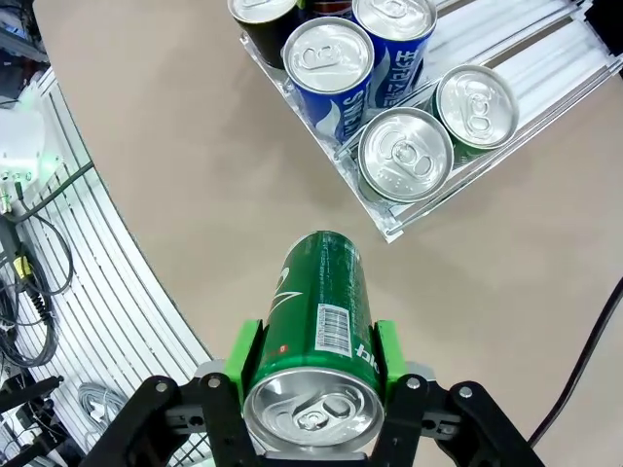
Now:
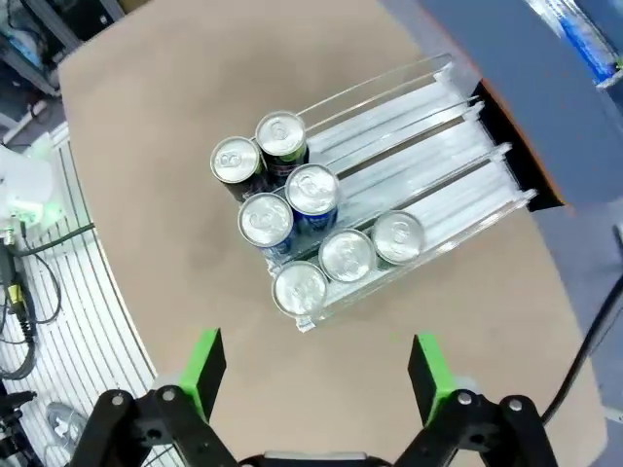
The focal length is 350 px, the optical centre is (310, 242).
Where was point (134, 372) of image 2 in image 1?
[169, 331]
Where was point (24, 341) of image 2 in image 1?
[41, 319]
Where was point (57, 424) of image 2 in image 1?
[93, 408]
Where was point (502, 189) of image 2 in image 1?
[591, 52]
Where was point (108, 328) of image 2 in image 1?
[130, 283]
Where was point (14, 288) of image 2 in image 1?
[19, 261]
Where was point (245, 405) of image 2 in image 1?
hidden
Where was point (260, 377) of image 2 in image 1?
hidden
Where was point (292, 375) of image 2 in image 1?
[377, 305]
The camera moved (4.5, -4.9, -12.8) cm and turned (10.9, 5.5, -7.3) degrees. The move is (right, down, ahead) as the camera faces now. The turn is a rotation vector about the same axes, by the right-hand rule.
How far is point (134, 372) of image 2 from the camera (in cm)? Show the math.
Match in image 1: (169, 331)
Lens distortion: too large to triangulate
Estimated depth ≈ 57.8 cm
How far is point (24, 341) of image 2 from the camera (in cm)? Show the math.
Match in image 1: (41, 319)
Lens distortion: too large to triangulate
Estimated depth ≈ 57.5 cm
